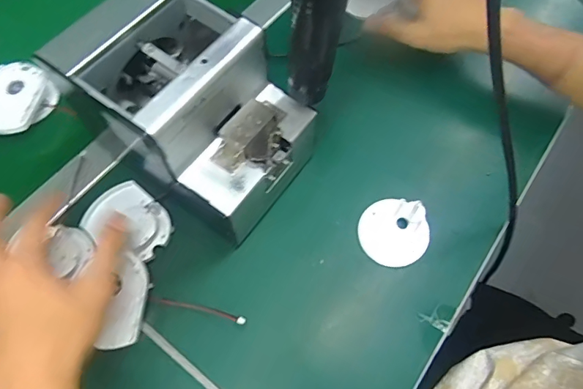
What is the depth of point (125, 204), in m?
0.39
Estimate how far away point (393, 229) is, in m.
0.41
